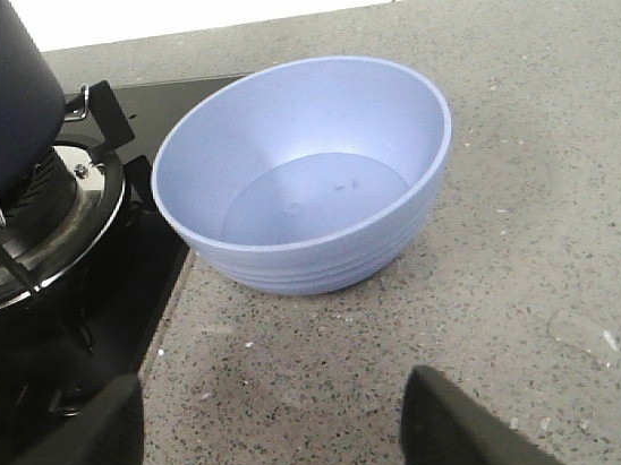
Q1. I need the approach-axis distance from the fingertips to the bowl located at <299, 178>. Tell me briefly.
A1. About 24.4 centimeters.

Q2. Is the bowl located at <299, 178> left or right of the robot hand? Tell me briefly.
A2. Right, judging by the image.

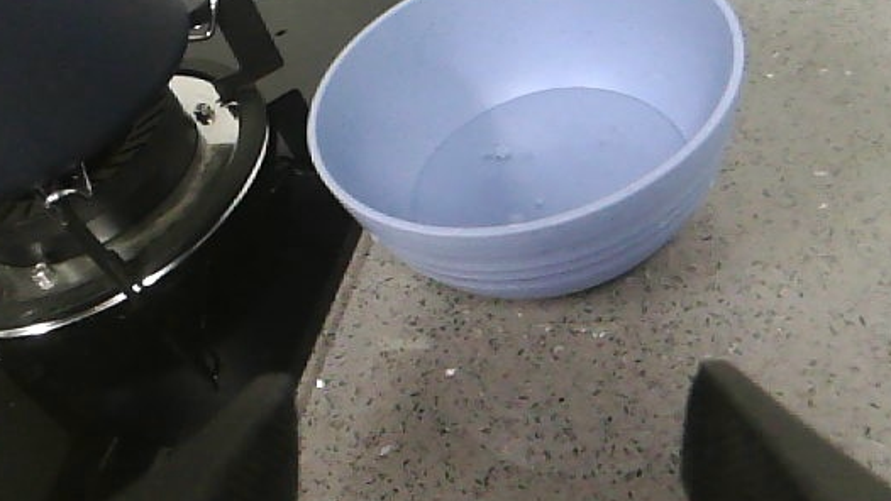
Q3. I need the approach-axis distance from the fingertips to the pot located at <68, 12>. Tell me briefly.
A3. About 20.8 centimeters.

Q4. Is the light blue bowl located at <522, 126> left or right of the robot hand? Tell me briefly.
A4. Right, judging by the image.

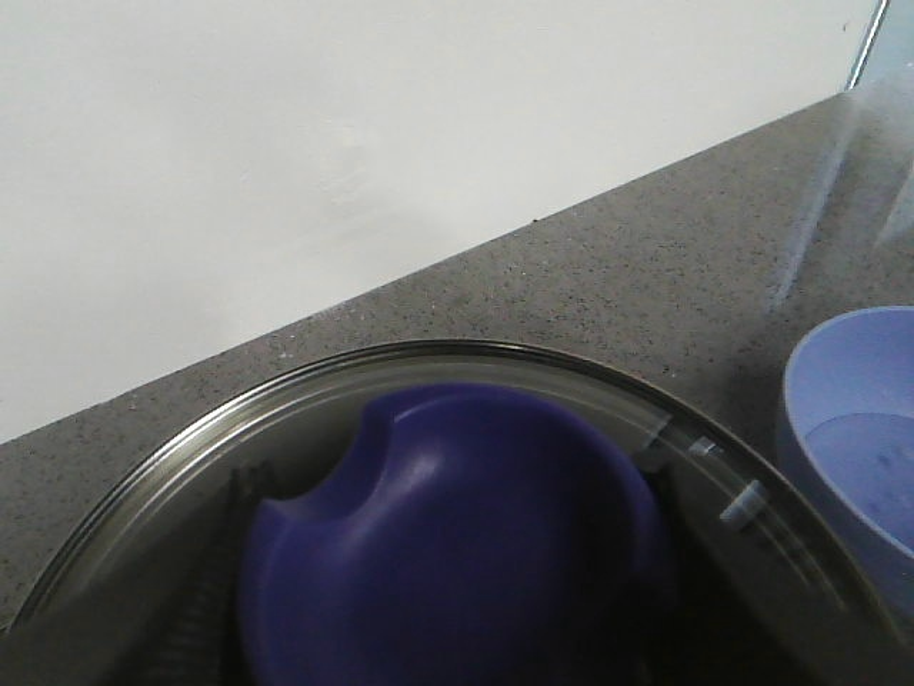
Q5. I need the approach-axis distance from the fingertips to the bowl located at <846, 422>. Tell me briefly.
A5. About 20.4 centimeters.

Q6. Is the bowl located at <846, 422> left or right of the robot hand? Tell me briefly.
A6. Right, judging by the image.

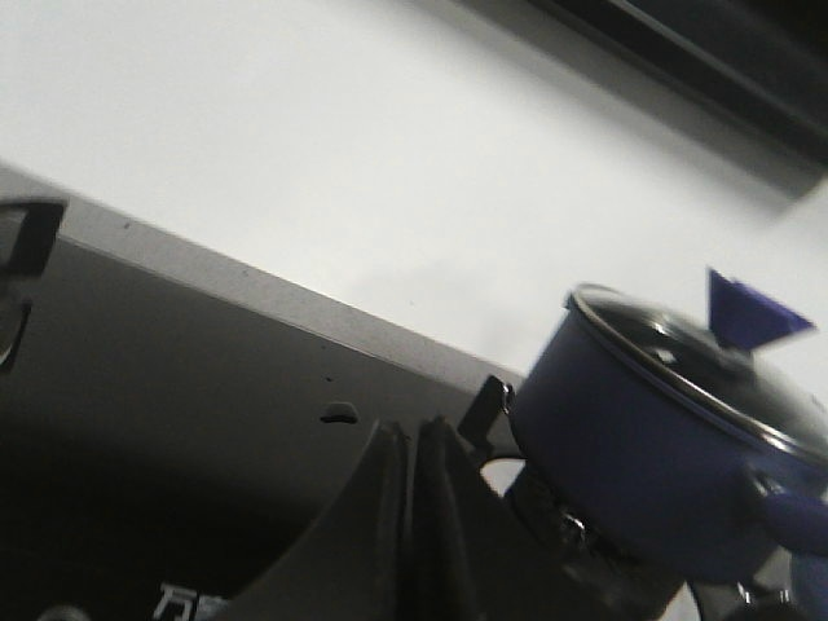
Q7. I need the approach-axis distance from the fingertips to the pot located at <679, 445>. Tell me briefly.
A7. About 14.8 centimeters.

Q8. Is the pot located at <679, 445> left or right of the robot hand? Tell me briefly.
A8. Right, judging by the image.

